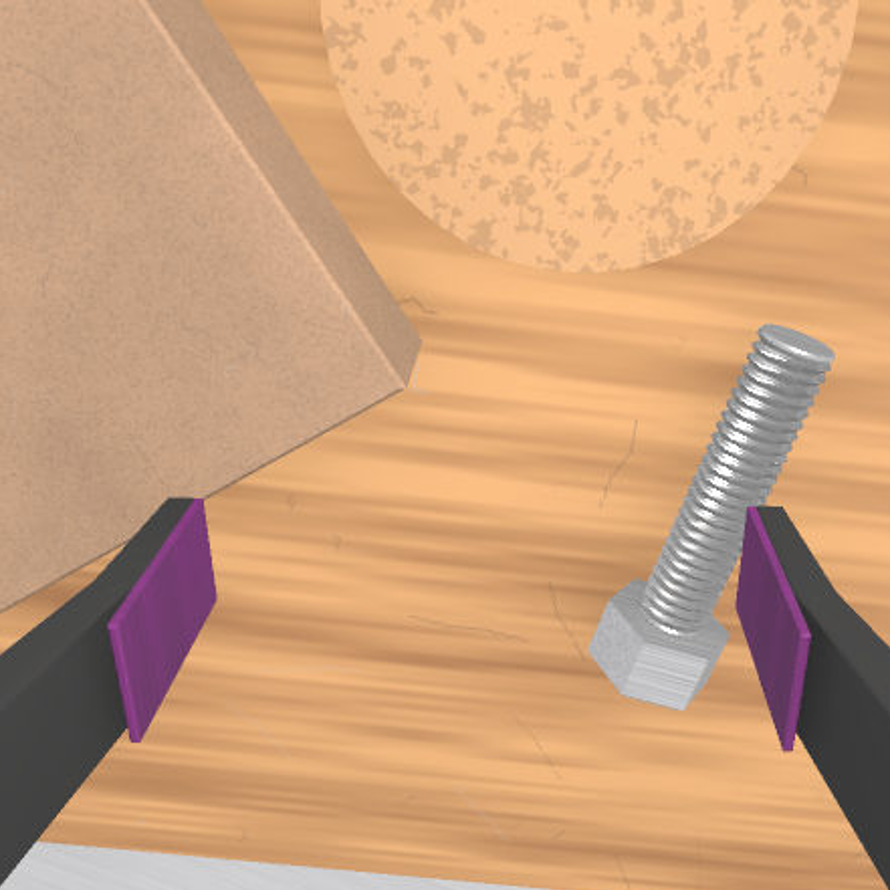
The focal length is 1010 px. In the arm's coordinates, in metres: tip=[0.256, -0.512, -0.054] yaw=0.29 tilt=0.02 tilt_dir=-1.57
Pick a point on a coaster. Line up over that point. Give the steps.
Coaster: at (586, 114)
Going straight down, the gripper lands at: (486, 468)
Gap right in the image ≈ 0.019 m
Gap up in the image ≈ 0.074 m
Image right, in the arm's axes = (cos(yaw), sin(yaw)) = (cos(0.29), sin(0.29)) = (0.958, 0.286)
Image up, in the arm's axes = (-sin(yaw), cos(yaw)) = (-0.286, 0.958)
Move = gap right × image right + gap up × image up = 0.019 × (0.958, 0.286) + 0.074 × (-0.286, 0.958) = (-0.003, 0.076) m
Target = tip + move = (0.256, -0.512) + (-0.003, 0.076) = (0.253, -0.436) m
Distance to move = √((-0.003)² + 0.076²) = 0.076 m
Lined up before moving (within 0.02 m)? 0.076 ≥ 0.02, so no
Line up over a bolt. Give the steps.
Bolt: at (705, 541)
Going straight down, the gripper lands at: (486, 468)
Gap right in the image ≈ 0.045 m
Gap up in the image ≈ -0.007 m
Image right, in the arm's axes = (cos(yaw), sin(yaw)) = (cos(0.29), sin(0.29)) = (0.958, 0.286)
Image up, in the arm's axes = (-sin(yaw), cos(yaw)) = (-0.286, 0.958)
Move = gap right × image right + gap up × image up = 0.045 × (0.958, 0.286) + (-0.007) × (-0.286, 0.958) = (0.045, 0.006) m
Target = tip + move = (0.256, -0.512) + (0.045, 0.006) = (0.301, -0.506) m
Distance to move = √(0.045² + 0.006²) = 0.045 m
Lined up before moving (within 0.02 m)? 0.045 ≥ 0.02, so no
